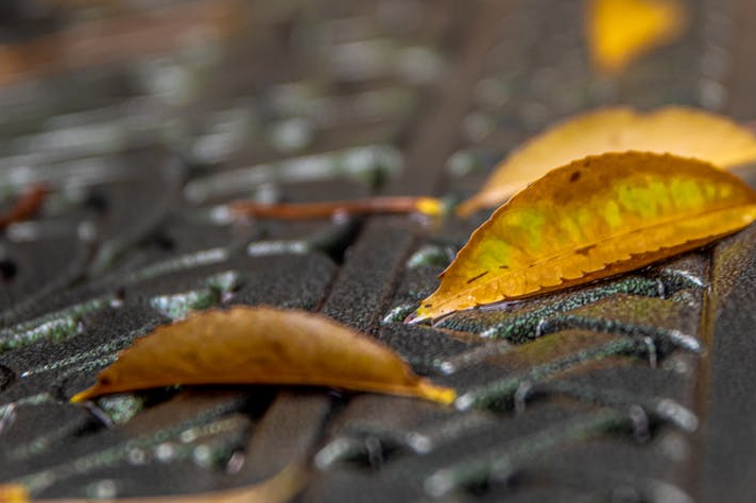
Query: Tell me the distance between the brown twig at [105, 42] and the orange leaf fragment at [262, 357]. Tell me briefly.
Result: roughly 0.187 meters
Query: How long is the orange leaf fragment at [262, 357] in actual size? Tell me briefly.
Result: I'd say 0.045 meters.
Query: Please estimate the real-world length of the thin stick at [338, 208], taking its longest visible dimension. Tell me briefly.
Result: My estimate is 0.031 meters.
Query: Which is nearest the camera out of the thin stick at [338, 208] and the orange leaf fragment at [262, 357]? Tell me briefly.
Result: Should be the orange leaf fragment.
